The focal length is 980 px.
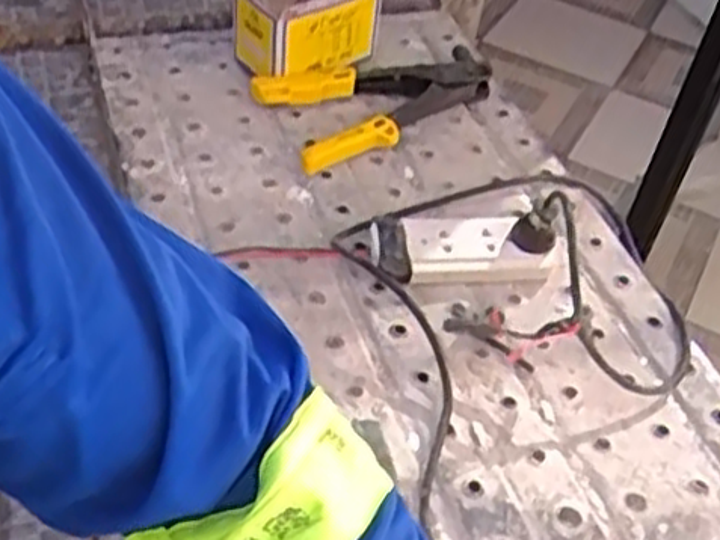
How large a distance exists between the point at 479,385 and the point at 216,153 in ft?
1.132

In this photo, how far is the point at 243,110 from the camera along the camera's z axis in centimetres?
99.8

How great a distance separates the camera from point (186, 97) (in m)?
1.003

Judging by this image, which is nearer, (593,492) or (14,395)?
(14,395)

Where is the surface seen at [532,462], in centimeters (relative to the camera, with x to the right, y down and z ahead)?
(12.5, 14.0, 71.5)

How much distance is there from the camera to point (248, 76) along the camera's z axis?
1.021 meters

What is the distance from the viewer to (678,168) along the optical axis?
202.6 centimetres

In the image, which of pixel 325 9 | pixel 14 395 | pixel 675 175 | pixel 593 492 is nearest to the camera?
pixel 14 395

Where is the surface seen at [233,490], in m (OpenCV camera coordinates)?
(-0.045, 0.079, 0.349)

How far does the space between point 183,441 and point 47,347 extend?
0.065m

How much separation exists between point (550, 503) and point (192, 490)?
1.344 ft

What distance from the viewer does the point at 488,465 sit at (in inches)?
27.90

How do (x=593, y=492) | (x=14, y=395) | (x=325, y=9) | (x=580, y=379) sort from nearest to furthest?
1. (x=14, y=395)
2. (x=593, y=492)
3. (x=580, y=379)
4. (x=325, y=9)

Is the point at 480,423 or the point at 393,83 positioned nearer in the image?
the point at 480,423

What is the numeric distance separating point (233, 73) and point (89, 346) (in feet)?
2.529

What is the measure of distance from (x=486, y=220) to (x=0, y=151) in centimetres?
63.5

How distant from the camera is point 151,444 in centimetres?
32.4

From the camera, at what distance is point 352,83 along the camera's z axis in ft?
3.303

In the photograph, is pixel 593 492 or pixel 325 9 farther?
pixel 325 9

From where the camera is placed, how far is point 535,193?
952 mm

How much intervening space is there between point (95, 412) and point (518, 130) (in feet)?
2.554

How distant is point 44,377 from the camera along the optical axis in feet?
0.940

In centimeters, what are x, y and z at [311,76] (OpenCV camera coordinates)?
(-5.0, -19.9, 100.2)
